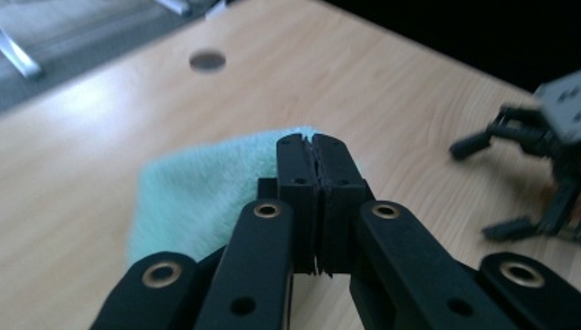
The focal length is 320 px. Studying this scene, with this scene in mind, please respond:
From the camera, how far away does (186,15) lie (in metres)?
1.616

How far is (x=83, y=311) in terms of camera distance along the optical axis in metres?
0.237

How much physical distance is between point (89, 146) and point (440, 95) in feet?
1.382

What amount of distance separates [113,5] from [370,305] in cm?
210.9

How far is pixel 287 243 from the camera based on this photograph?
0.216ft

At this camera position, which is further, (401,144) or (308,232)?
(401,144)

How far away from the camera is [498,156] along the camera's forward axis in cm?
36.5

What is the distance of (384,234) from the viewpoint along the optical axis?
0.069 m

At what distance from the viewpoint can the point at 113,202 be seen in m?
0.292

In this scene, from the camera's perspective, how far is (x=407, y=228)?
2.78 inches

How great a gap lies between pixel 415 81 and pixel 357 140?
0.148 meters

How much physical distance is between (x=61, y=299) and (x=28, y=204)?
10.1 cm

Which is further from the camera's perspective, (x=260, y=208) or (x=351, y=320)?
(x=351, y=320)

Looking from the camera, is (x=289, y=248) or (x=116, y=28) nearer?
(x=289, y=248)

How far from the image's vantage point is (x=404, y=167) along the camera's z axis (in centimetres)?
34.6

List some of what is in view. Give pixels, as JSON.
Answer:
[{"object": "fluffy cloth", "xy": [195, 195]}]

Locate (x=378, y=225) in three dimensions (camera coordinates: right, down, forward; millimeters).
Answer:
(19, 13, 72)

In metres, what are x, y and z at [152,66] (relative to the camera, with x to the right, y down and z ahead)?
(-0.178, -0.128, 0.413)
